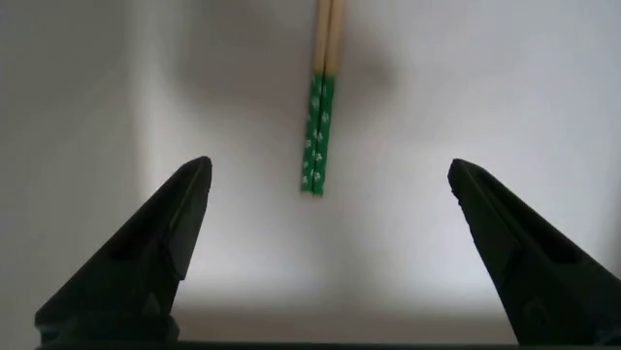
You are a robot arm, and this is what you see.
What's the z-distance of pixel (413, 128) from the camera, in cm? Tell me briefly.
18 cm or so.
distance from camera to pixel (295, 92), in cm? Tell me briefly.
Pixel (295, 92) sits about 18 cm away.
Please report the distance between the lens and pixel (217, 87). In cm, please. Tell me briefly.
Around 18 cm.
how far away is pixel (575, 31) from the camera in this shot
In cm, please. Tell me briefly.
It's about 17 cm away.
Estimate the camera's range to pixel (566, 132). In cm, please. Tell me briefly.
Estimated at 18 cm.
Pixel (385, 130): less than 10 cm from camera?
no
